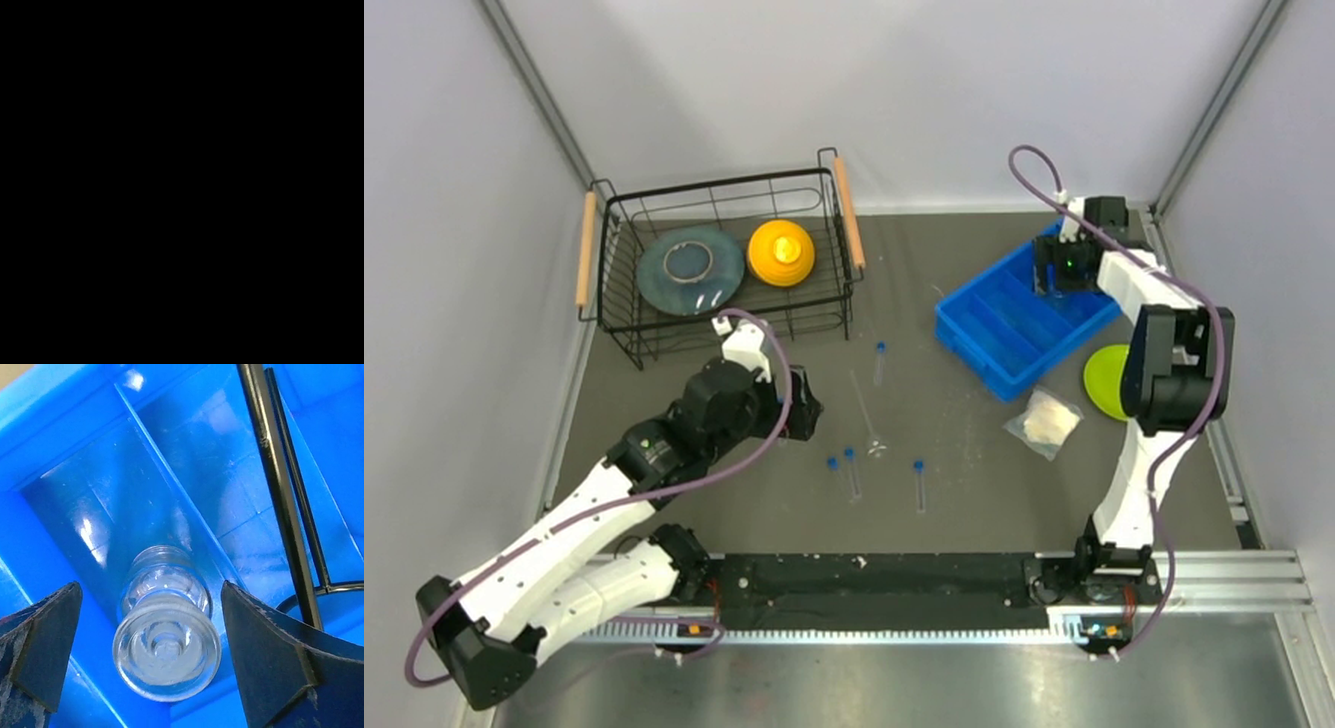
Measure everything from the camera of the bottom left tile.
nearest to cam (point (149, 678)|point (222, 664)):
point (149, 678)
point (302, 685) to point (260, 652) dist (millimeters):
26
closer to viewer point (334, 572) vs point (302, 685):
point (302, 685)
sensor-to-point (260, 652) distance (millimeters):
97
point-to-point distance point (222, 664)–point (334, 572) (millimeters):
94
